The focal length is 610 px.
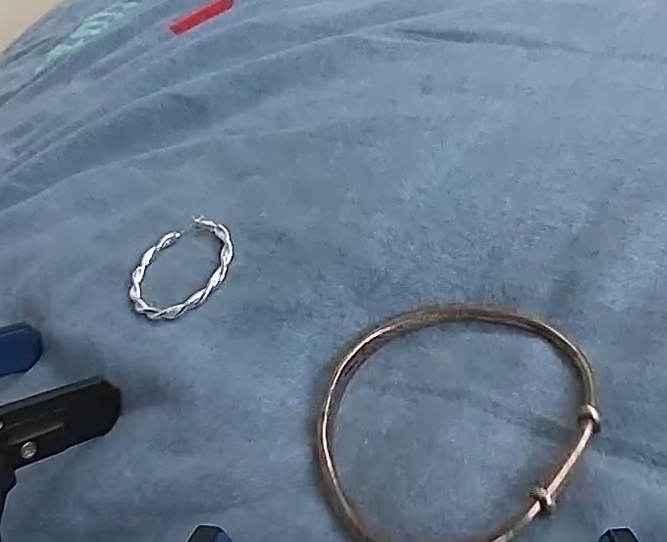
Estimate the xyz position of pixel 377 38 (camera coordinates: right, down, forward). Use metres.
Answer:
(0.017, -0.108, 0.265)

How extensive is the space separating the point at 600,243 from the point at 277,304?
94 millimetres

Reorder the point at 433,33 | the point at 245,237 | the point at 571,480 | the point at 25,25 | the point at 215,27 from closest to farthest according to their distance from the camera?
the point at 571,480
the point at 245,237
the point at 433,33
the point at 215,27
the point at 25,25

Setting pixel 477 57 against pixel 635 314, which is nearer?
pixel 635 314

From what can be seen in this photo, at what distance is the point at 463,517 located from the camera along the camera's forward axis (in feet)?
0.391

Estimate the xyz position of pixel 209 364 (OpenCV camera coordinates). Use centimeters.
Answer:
(-3.6, 2.6, 17.2)

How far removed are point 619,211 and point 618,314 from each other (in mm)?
37

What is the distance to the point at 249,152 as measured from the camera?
9.20 inches

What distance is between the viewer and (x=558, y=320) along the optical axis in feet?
0.472

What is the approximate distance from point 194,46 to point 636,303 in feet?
0.925

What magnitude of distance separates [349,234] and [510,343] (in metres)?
0.064

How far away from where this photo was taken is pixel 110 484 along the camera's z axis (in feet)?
0.521

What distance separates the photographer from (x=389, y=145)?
0.208 meters

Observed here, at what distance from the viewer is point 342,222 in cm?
19.0

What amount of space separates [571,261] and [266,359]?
0.088m

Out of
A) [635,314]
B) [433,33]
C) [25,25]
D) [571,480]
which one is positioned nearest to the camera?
[571,480]

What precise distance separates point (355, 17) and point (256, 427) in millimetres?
224

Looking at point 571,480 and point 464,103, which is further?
point 464,103

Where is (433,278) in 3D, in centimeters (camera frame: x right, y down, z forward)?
(2.7, 0.2, 16.5)

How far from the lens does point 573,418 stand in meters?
0.126

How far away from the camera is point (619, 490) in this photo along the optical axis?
11.0cm

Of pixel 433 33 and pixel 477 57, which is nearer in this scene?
pixel 477 57

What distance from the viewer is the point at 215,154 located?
0.795ft
